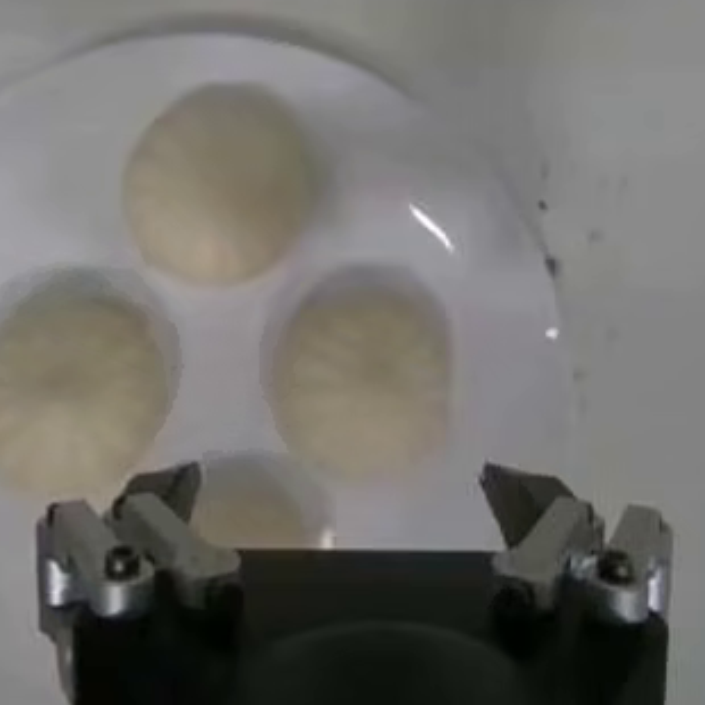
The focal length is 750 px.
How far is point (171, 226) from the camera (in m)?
0.319
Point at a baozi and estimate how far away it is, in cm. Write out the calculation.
Location: (224, 183)
Edge pixels: (130, 230), (307, 141)
Size in pixels = sqrt((307 - 130)^2 + (230 - 141)^2) = 198 px
Real size ≈ 8.5 cm
Distance from the camera = focal length * real size / size in pixels = 750 * 8.5 / 198 = 32.2 cm
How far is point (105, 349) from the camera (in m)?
0.305
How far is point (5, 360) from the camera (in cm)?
30.2
